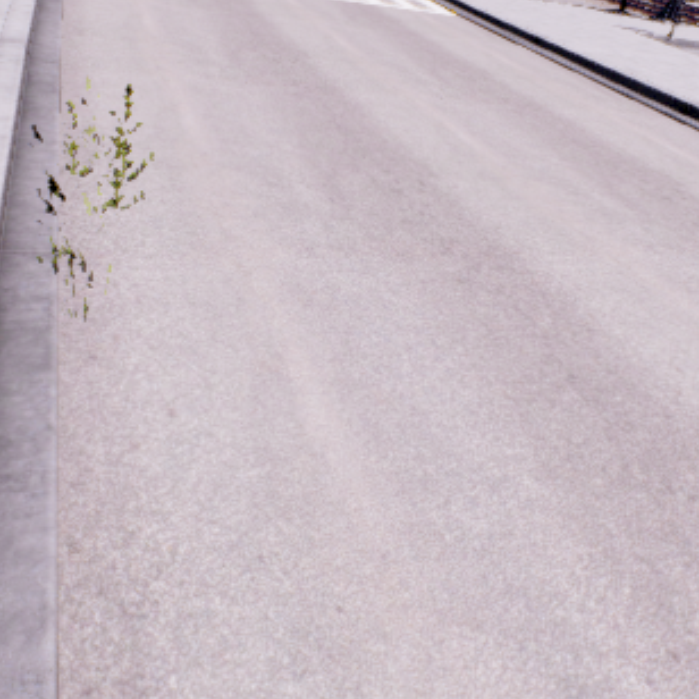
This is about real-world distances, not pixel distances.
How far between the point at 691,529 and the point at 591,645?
1.13 metres

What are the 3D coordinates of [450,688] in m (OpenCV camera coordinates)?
(0.42, 1.38, 3.09)

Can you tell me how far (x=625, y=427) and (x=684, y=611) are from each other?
1.42 m

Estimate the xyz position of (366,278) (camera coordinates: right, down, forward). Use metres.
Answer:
(0.15, -0.61, 5.96)

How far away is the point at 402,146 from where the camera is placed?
9100 mm

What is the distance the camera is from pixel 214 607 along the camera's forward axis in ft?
10.6

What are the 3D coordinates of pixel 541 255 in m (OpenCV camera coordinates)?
(1.85, -0.93, 6.91)

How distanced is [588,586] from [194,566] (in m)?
1.91

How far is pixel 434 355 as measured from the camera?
5153 millimetres

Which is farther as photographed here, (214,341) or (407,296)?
(407,296)

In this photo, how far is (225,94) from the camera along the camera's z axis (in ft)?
32.1

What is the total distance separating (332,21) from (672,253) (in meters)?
11.4

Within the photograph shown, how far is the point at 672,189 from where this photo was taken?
941 centimetres

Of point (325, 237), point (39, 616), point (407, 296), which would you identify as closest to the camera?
point (39, 616)

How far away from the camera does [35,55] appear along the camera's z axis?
31.6 ft

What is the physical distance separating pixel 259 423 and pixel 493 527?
4.67ft

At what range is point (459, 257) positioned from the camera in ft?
21.6

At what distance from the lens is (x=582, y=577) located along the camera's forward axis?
3686mm

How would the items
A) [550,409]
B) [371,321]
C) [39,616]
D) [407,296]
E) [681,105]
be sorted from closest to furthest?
1. [39,616]
2. [550,409]
3. [371,321]
4. [407,296]
5. [681,105]

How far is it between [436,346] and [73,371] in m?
2.45

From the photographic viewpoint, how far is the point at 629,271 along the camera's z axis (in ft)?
22.8

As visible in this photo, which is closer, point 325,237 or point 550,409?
point 550,409

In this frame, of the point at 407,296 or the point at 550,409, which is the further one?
the point at 407,296
